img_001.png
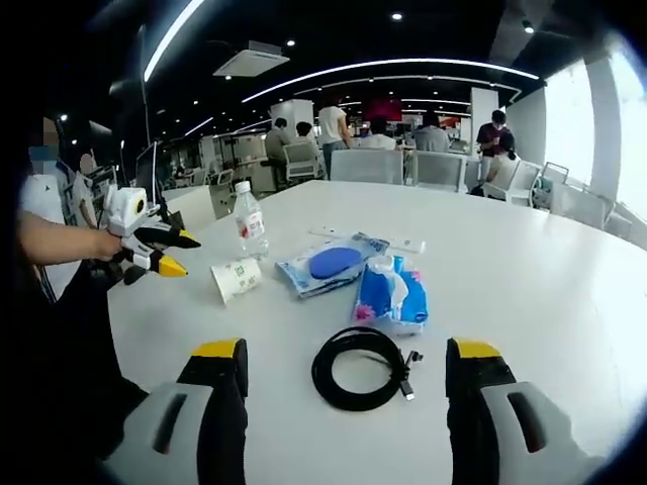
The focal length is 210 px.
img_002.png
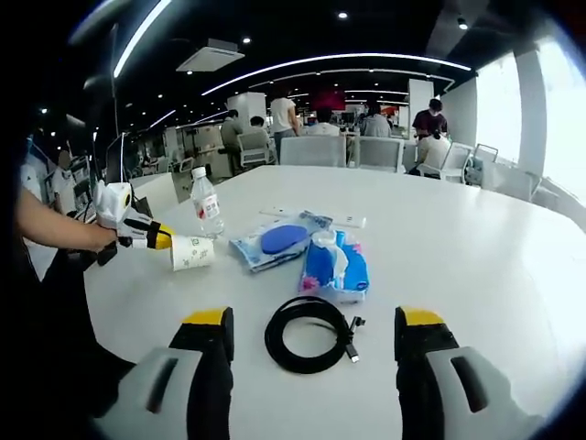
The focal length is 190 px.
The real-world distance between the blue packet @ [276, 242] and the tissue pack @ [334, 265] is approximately 167 millimetres.
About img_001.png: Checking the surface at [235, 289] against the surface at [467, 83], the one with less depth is the surface at [235, 289].
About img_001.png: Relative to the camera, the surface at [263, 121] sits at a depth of 5154 millimetres.
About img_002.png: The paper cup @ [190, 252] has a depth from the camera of 312 millimetres.
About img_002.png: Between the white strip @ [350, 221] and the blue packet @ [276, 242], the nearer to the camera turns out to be the blue packet.
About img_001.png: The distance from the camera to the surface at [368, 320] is 281 millimetres.
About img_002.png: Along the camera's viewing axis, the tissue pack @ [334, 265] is 282 millimetres out.
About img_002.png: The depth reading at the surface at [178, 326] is 228 millimetres.
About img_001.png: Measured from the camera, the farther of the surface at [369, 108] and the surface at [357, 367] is the surface at [369, 108].
